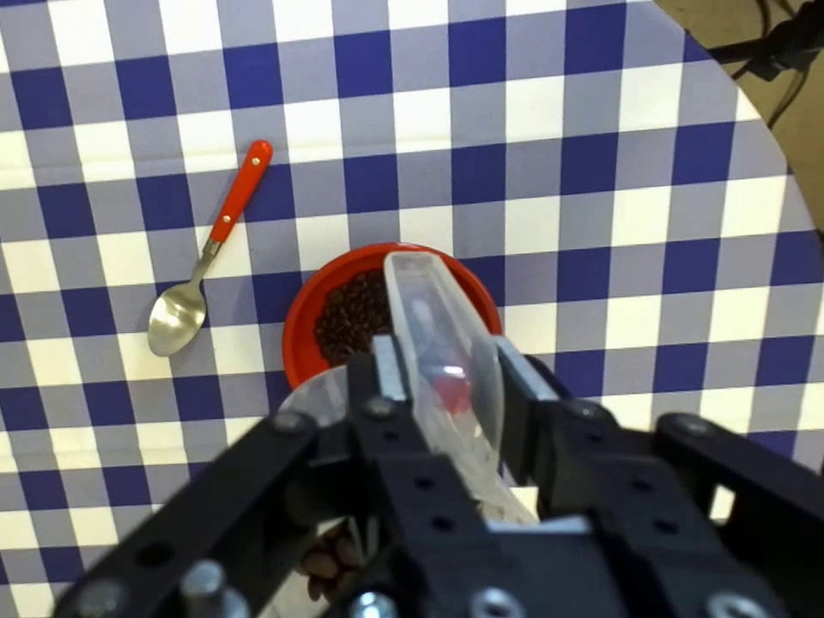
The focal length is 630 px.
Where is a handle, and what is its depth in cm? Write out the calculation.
Location: (256, 161)
Opposite edges: (215, 242), (266, 140)
Span in pixels = sqrt((266 - 215)^2 + (242 - 140)^2) = 114 px
Actual span: about 9.0 cm
Depth = focal length * actual span / span in pixels = 630 * 9.0 / 114 = 49.7 cm
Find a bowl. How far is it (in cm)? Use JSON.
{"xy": [301, 314], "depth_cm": 48.7}
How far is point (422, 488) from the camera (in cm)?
9.7
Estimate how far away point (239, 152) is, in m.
0.494
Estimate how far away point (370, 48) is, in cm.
46.5
